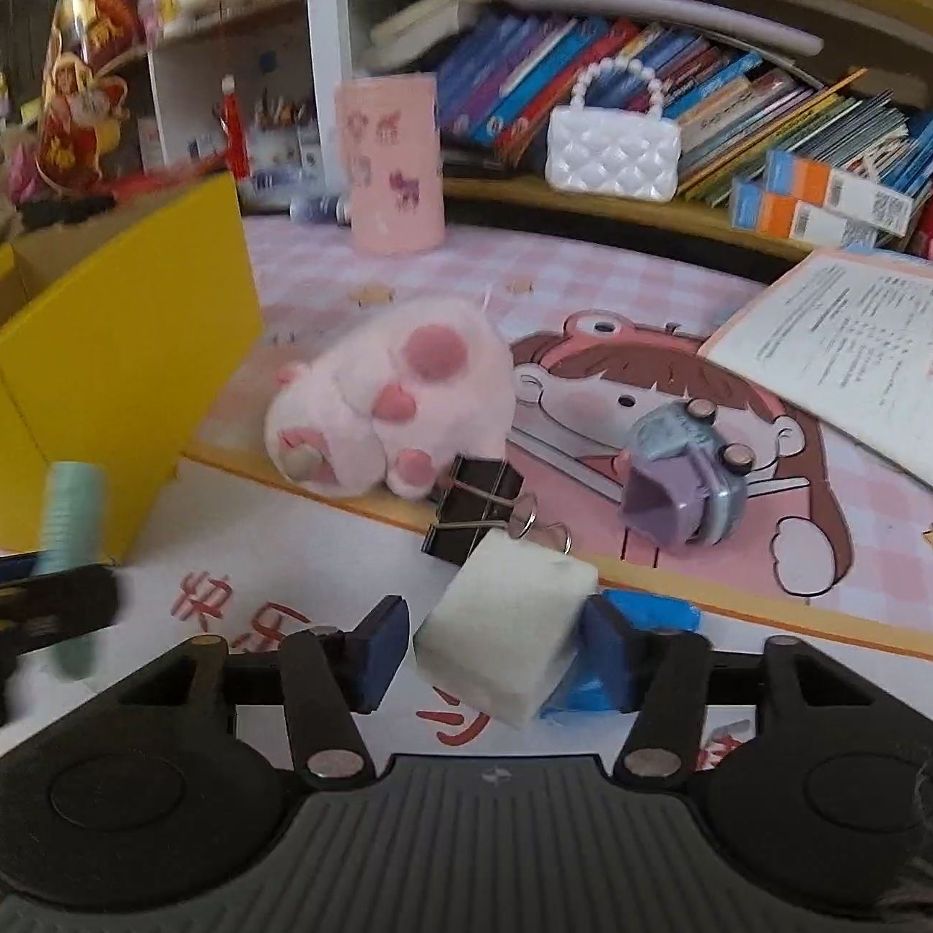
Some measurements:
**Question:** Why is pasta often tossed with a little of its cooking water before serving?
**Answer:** The starch in the water helps the sauce thicken and cling to the pasta.

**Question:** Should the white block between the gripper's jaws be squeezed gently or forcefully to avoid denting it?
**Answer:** Gently

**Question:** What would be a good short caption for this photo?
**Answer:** A black gripper reaches over a cluttered desk with a pink plush toy, a toy car and a yellow box.

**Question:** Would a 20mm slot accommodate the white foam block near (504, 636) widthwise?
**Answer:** no

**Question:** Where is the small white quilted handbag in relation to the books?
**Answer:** It is on the shelf in front of the books.

